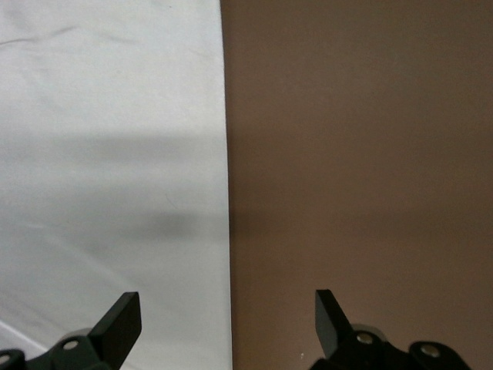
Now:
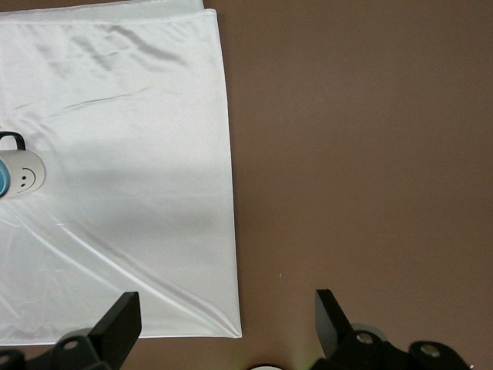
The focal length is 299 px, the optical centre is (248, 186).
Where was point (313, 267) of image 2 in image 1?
hidden
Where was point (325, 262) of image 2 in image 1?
hidden
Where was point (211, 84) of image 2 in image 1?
[194, 25]
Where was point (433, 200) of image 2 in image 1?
out of view
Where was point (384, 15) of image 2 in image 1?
out of view
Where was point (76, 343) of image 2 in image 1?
on the gripper
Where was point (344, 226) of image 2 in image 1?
[414, 285]
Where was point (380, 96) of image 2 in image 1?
out of view
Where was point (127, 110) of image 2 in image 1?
[32, 71]
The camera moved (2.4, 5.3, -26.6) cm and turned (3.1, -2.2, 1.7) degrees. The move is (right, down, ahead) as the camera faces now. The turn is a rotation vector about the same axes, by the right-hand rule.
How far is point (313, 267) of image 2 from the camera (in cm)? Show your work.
Same point in image 1: hidden, so can't triangulate
Estimated depth ≈ 64.0 cm
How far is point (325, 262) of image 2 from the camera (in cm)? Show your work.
Same point in image 1: hidden, so can't triangulate
Estimated depth ≈ 63.7 cm
